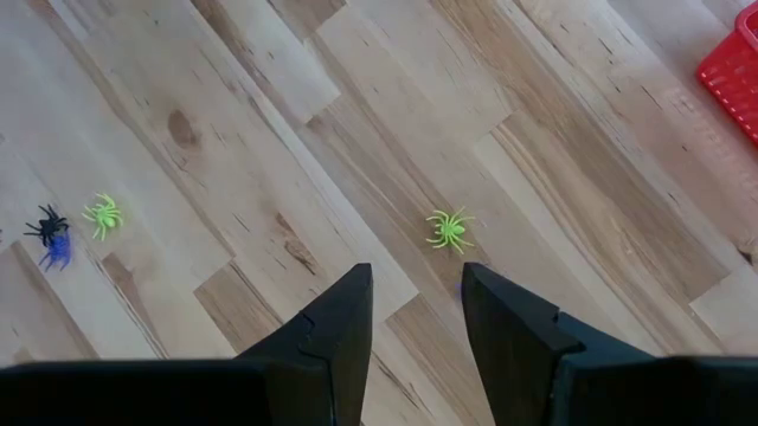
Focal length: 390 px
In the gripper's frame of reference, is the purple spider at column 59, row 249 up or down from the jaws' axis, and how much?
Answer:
The up/down move of the end effector in its own frame that lines it up with the purple spider at column 59, row 249 is 73 millimetres down.
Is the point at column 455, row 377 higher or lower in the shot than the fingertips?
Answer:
The point at column 455, row 377 is lower in the shot.
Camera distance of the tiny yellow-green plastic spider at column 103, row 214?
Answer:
Approximately 290 millimetres.
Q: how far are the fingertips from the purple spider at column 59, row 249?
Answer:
Distance is 320 millimetres.
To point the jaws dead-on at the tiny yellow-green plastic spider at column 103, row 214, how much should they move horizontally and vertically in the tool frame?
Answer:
It's 226 millimetres to the left and 47 millimetres down.
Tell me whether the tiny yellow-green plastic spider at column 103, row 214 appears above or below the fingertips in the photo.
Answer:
In the photo, the tiny yellow-green plastic spider at column 103, row 214 is above the fingertips.
